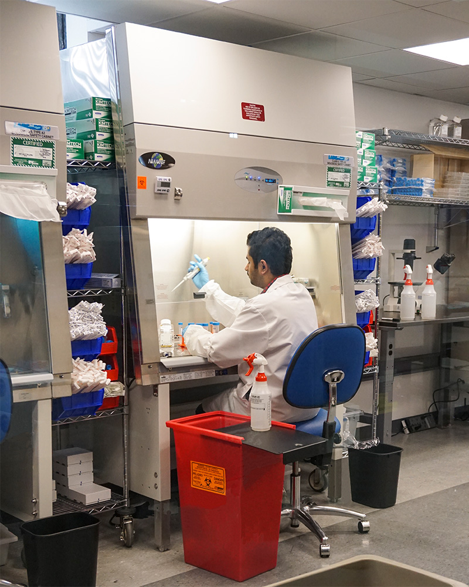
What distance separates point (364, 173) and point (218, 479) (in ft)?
6.90

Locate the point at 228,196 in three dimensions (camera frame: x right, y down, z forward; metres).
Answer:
(-0.03, -0.43, 3.00)

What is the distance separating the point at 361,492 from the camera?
3371 mm

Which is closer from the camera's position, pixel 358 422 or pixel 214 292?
pixel 214 292

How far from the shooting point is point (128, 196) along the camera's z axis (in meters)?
2.78

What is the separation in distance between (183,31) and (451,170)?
77.4 inches

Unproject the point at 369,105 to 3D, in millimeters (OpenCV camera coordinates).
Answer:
(757, -1052, 3738)

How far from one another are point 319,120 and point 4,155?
1593 millimetres

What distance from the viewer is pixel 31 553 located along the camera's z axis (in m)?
2.27

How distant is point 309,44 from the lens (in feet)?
9.87

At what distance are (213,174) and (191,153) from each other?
14 centimetres

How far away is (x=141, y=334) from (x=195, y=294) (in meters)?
0.54

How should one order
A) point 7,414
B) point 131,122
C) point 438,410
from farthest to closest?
1. point 438,410
2. point 131,122
3. point 7,414

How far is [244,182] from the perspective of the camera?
3043 mm

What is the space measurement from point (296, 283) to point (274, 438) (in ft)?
2.85

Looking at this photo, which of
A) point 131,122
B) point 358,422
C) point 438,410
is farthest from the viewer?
point 438,410

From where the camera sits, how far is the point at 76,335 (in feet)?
8.65

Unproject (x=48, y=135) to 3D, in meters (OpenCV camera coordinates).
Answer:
(-0.69, -0.59, 2.48)

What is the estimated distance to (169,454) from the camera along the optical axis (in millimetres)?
2830

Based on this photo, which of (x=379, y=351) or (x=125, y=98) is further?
(x=379, y=351)

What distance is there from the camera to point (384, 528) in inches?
122

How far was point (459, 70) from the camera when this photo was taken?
2770 millimetres

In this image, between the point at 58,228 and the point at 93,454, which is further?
the point at 93,454
